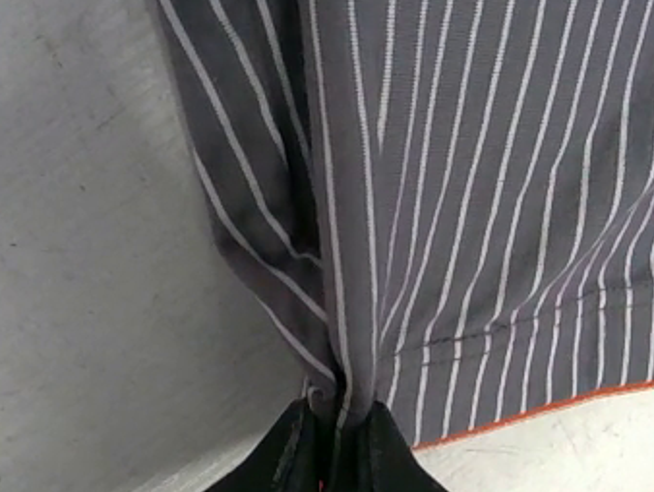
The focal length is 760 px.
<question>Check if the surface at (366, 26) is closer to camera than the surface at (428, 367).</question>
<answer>yes</answer>
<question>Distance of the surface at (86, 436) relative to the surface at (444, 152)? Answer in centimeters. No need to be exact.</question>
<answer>8 cm</answer>
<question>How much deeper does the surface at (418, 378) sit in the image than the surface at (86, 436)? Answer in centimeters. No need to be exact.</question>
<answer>3 cm</answer>
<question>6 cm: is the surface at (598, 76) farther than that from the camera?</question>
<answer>yes</answer>
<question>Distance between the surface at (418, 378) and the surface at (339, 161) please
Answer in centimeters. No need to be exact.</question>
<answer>6 cm</answer>
